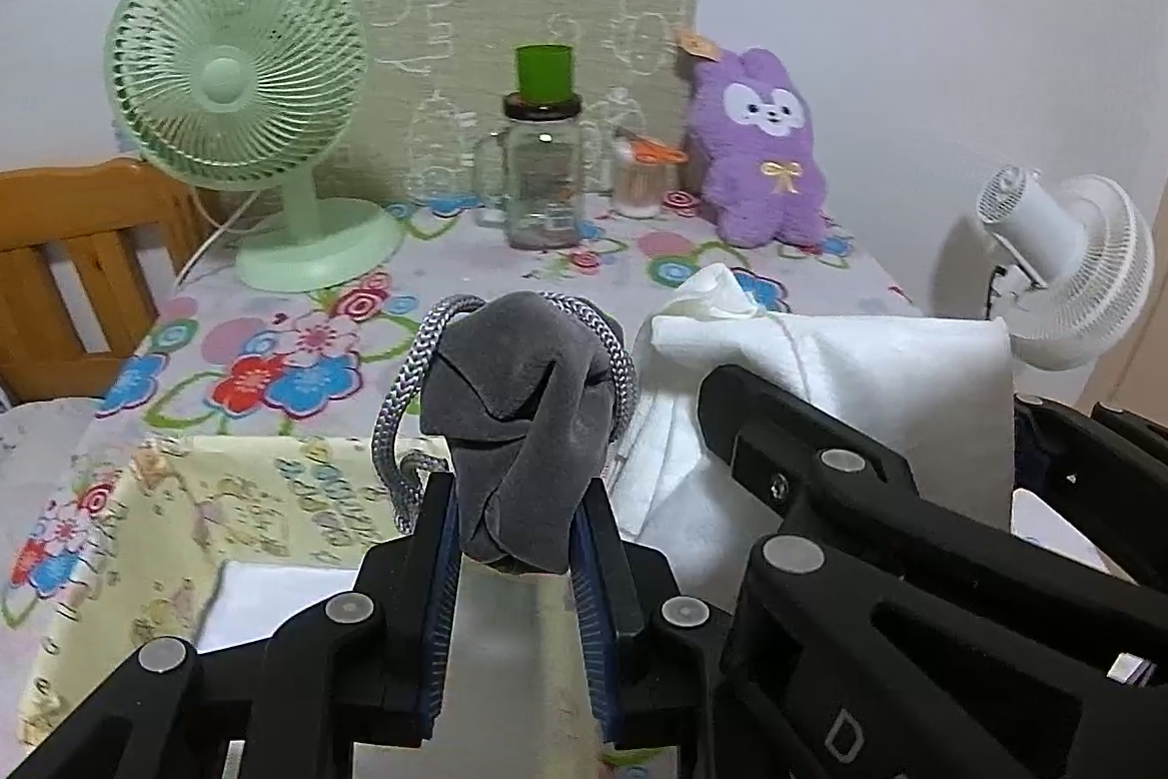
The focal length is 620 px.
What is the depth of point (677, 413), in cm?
12.7
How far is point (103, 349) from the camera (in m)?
0.78
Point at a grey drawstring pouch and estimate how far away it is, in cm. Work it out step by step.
Pixel: (515, 390)
Endpoints: (420, 397), (604, 460)
Apparent span = sqrt((604 - 420)^2 + (460 - 397)^2) = 194 px
Actual span ≈ 3.5 cm
Distance = focal length * actual span / apparent span = 620 * 3.5 / 194 = 11.2 cm
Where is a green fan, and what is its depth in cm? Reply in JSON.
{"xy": [238, 50], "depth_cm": 37.7}
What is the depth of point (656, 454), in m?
0.13
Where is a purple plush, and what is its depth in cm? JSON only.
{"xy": [750, 122], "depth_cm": 56.0}
